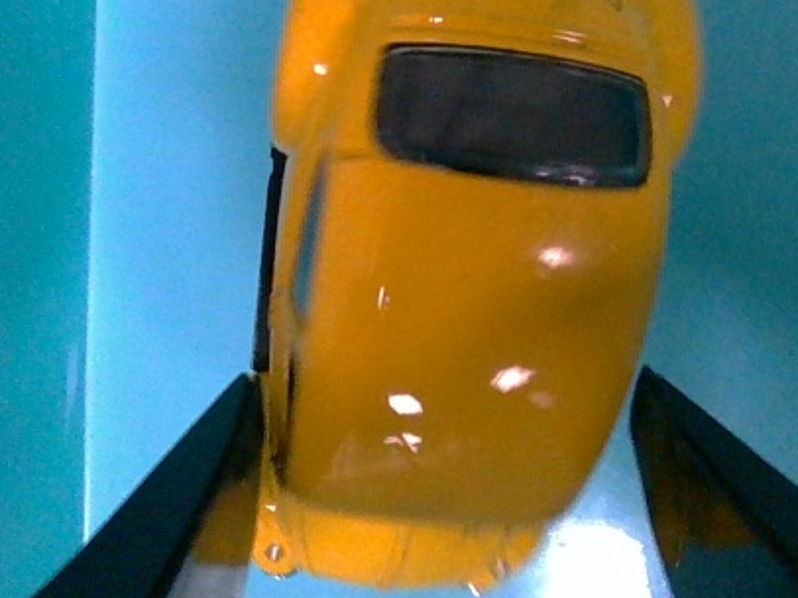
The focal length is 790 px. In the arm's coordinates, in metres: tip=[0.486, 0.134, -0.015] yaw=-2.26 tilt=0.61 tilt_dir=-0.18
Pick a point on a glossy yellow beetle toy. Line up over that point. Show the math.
Glossy yellow beetle toy: at (472, 225)
Going straight down, the gripper lands at: (431, 379)
Error right in the image ≈ 0.009 m
Error up in the image ≈ 0.020 m
Image right, in the arm's axes = (cos(yaw), sin(yaw)) = (cos(-2.26), sin(-2.26)) = (-0.636, -0.772)
Image up, in the arm's axes = (-sin(yaw), cos(yaw)) = (0.772, -0.636)
Move = error right × image right + error up × image up = 0.009 × (-0.636, -0.772) + 0.020 × (0.772, -0.636) = (0.010, -0.020) m
Goal = tip + move = (0.486, 0.134) + (0.010, -0.020) = (0.496, 0.114) m
Length of the move = √(0.010² + (-0.020)²) = 0.022 m
Already lined up (within 0.02 m)? 0.022 ≥ 0.02, so no
